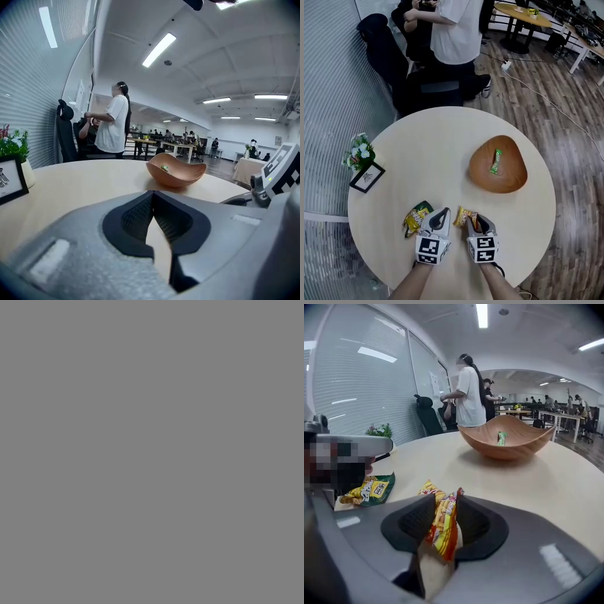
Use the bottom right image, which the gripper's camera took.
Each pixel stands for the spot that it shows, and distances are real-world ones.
- Distance (the spot at (x=467, y=451), the spot at (x=368, y=482)): 12.5 inches.
- the bowl located at (x=515, y=448) or the spot at (x=469, y=378) in front: The bowl located at (x=515, y=448).
- direct distance the bowl located at (x=515, y=448)–the spot at (x=458, y=473): 5.1 inches.
- the spot at (x=479, y=482) / the spot at (x=519, y=471) distance: 3.7 inches.
- the spot at (x=467, y=451) observed depth: 11.9 inches.
- the spot at (x=479, y=482) vs the spot at (x=409, y=460) farther: The spot at (x=409, y=460).
- the spot at (x=368, y=482) observed depth: 6.7 inches.
